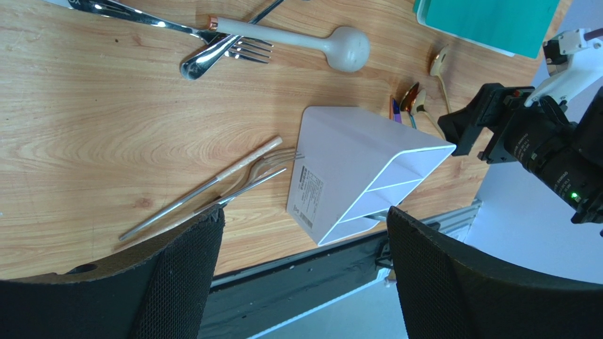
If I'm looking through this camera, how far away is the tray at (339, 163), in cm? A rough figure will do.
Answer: 30 cm
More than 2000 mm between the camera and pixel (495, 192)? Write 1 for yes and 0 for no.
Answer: 0
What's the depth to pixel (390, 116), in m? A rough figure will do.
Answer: 0.43 m
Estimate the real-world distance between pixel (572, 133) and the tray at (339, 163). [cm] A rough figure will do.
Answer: 24 cm
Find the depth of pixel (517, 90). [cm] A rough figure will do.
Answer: 33 cm
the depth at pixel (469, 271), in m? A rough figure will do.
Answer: 0.07 m
